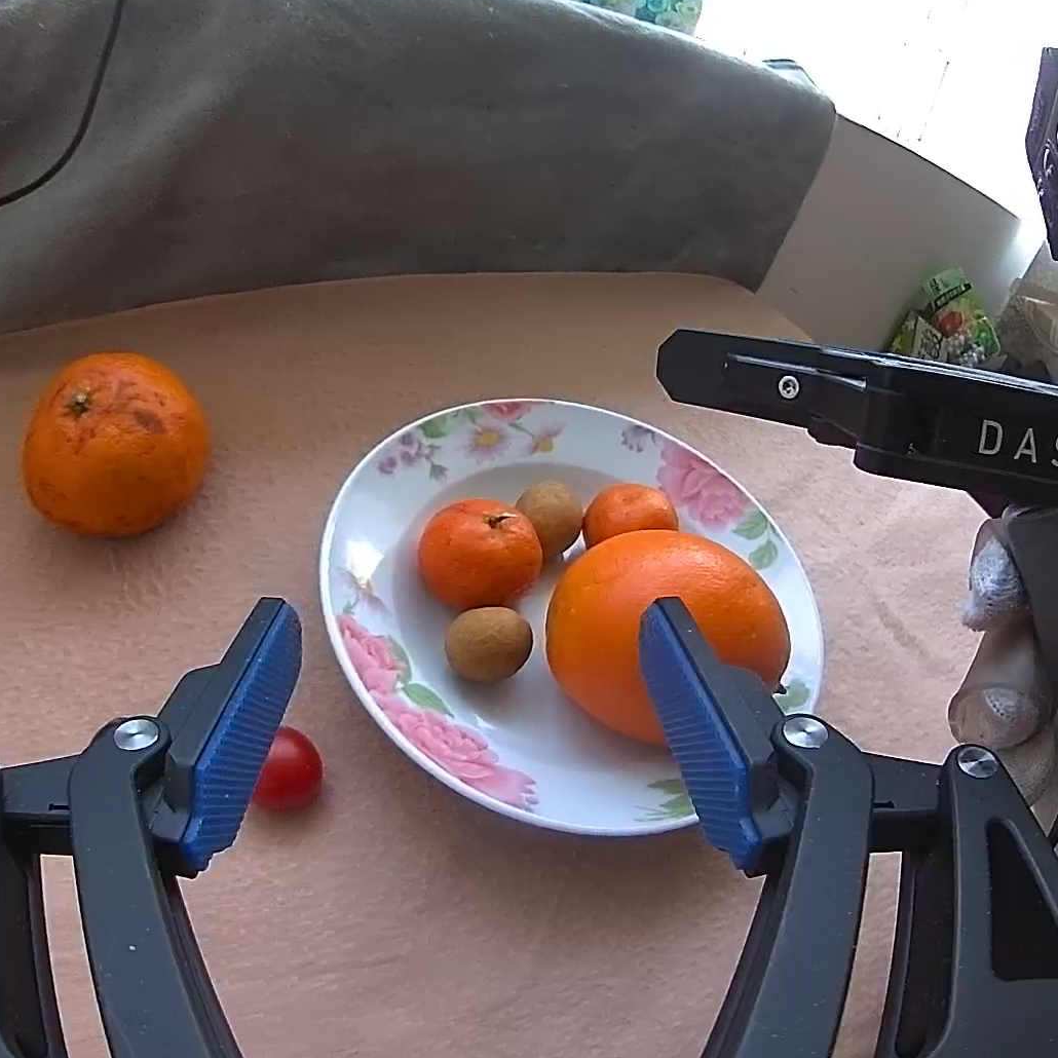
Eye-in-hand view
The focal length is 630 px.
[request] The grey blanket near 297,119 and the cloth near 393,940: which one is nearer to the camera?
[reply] the cloth
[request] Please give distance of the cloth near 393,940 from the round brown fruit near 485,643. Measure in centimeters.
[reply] 9.4 cm
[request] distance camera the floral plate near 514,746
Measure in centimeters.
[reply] 16.8 cm
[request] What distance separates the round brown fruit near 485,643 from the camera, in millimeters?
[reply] 186 mm
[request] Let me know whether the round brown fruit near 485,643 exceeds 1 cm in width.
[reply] yes
